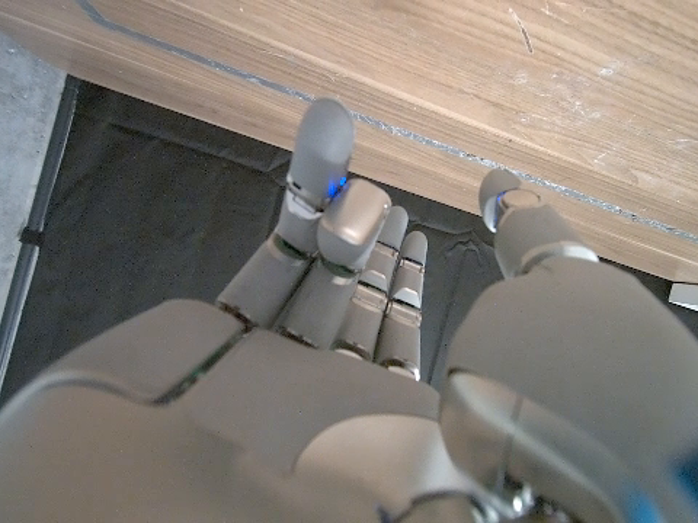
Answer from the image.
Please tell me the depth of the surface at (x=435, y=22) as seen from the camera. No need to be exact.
21cm
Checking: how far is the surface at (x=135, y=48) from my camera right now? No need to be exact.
40cm
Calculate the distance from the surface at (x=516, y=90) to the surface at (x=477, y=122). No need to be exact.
6cm
